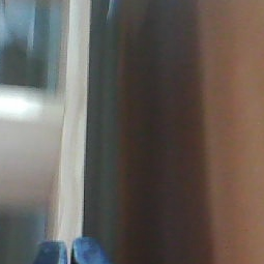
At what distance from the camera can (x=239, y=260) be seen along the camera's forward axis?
16.45 inches

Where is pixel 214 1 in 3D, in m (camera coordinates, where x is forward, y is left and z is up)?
(0.506, -0.077, 0.123)

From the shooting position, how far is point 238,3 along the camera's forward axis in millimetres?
451

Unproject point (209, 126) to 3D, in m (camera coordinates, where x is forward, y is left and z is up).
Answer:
(0.485, -0.070, 0.004)

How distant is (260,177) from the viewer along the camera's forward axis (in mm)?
390

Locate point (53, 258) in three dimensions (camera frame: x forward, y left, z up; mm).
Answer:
(104, 16, -26)

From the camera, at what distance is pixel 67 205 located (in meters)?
0.38

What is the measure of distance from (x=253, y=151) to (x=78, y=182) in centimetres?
13.4

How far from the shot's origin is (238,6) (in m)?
0.45

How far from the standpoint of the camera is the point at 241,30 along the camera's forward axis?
441 mm

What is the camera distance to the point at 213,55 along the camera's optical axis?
1.619 feet

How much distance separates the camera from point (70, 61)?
42.5 cm

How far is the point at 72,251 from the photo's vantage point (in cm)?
11.2
